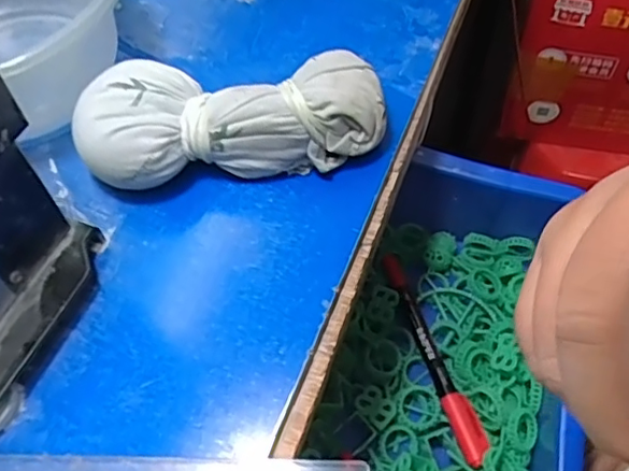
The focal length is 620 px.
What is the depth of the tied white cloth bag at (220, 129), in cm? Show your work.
Edges: (71, 129), (387, 115)
Actual size ~ 14.4 cm
Size in the image = sqrt((387 - 71)**2 + (129 - 115)**2) = 316 px
Depth = focal length * actual size / size in the image = 620 * 14.4 / 316 = 28.3 cm
